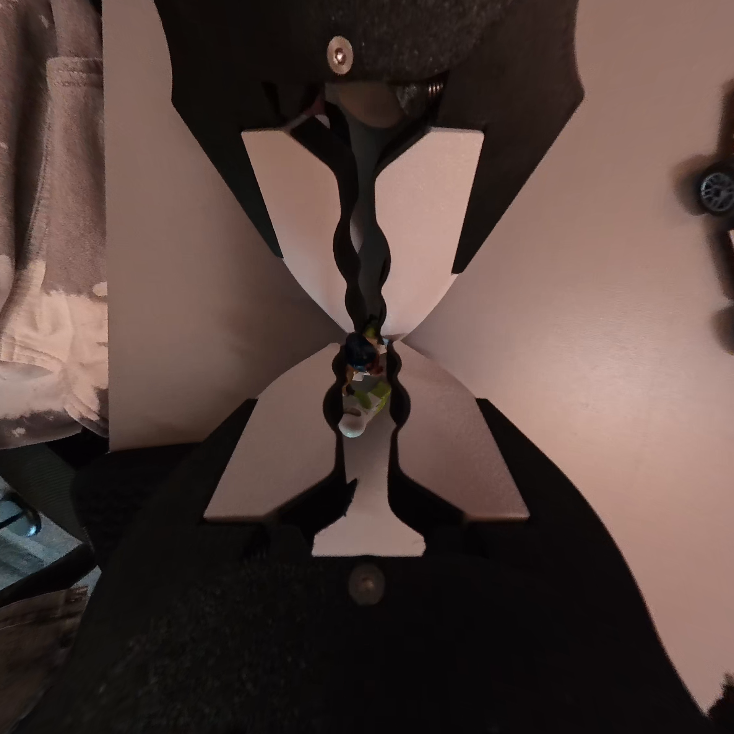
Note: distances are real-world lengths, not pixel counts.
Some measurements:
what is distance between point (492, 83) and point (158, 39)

Just about 0.202 meters.

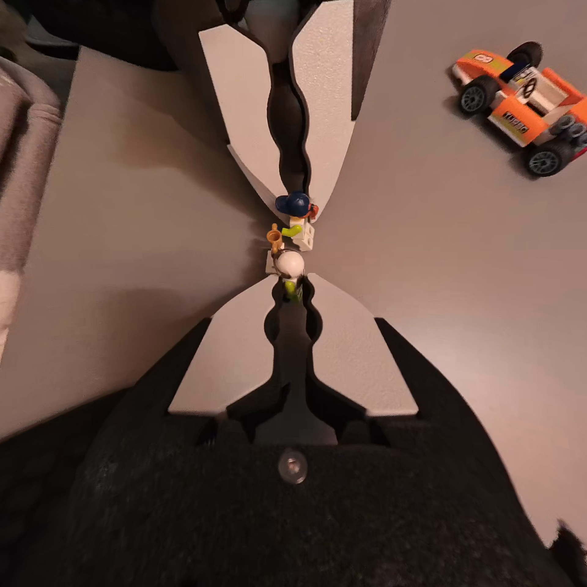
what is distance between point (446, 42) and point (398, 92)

Just about 0.062 meters.

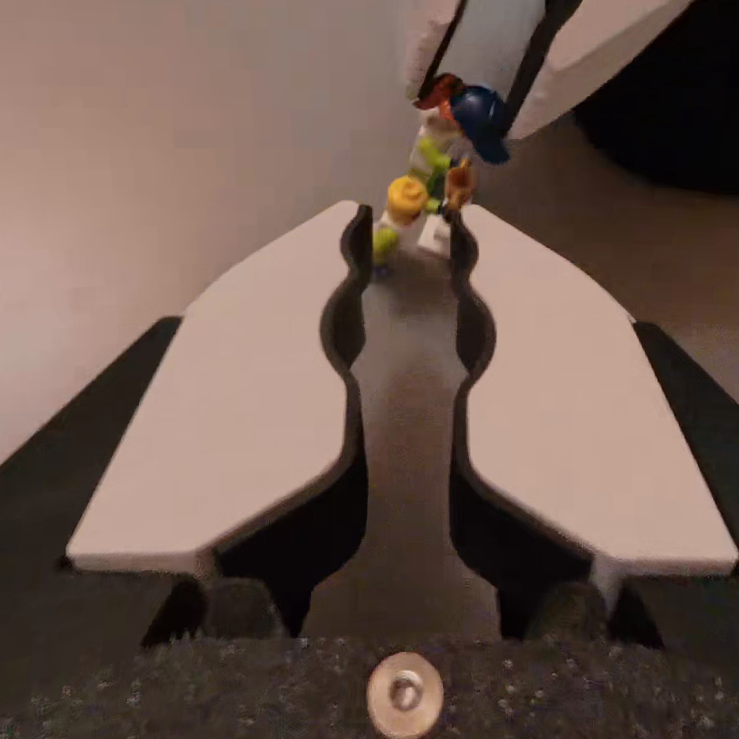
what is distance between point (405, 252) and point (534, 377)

Just about 0.115 meters.

